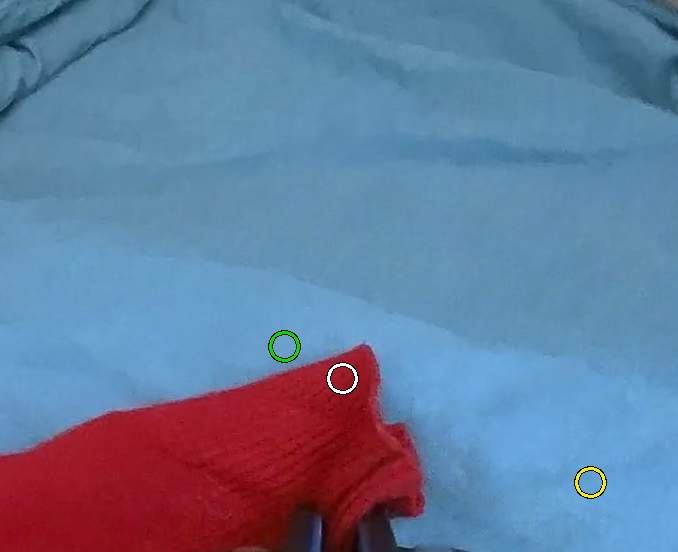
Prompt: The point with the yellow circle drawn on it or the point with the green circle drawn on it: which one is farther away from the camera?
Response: the point with the green circle drawn on it

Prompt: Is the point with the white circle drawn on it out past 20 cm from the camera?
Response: no

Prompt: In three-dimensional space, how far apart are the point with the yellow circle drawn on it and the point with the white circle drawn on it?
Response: 6.9 cm

